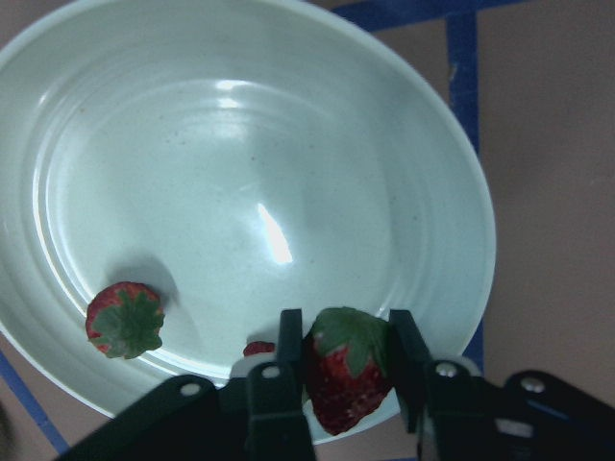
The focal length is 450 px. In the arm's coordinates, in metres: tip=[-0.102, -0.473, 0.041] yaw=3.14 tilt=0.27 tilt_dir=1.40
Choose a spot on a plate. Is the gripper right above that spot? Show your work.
Plate: at (242, 157)
Where the gripper would land: (347, 337)
Offset right in the image: about -0.039 m
Offset up in the image: about 0.055 m
Image right, in the arm's axes = (cos(yaw), sin(yaw)) = (cos(3.14), sin(3.14)) = (-1.000, 0.002)
Image up, in the arm's axes = (-sin(yaw), cos(yaw)) = (-0.002, -1.000)
Move = offset right * image right + offset up * image up = -0.039 * (-1.000, 0.002) + 0.055 * (-0.002, -1.000) = (0.039, -0.055) m
New position = tip + move = (-0.102, -0.473) + (0.039, -0.055) = (-0.063, -0.528) m
Distance to move = sqrt(0.039^2 + (-0.055)^2) = 0.067 m
Lined up (within 0.02 m)? 0.067 >= 0.02, so no
